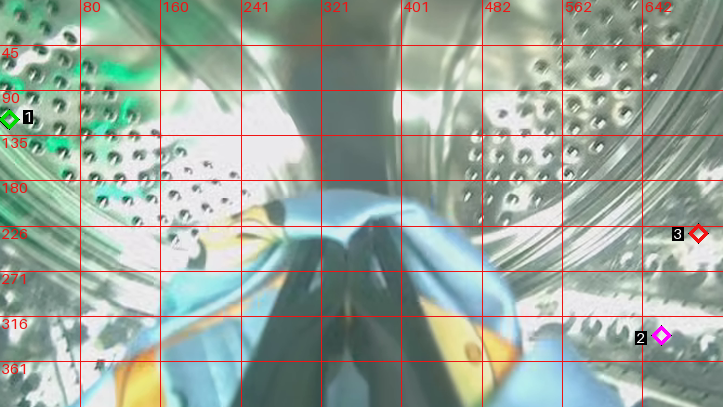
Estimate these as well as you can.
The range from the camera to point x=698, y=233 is 27.3 centimetres.
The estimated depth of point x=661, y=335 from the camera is 27.4 centimetres.
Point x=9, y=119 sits 29.7 centimetres from the camera.
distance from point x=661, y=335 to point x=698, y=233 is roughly 5.4 centimetres
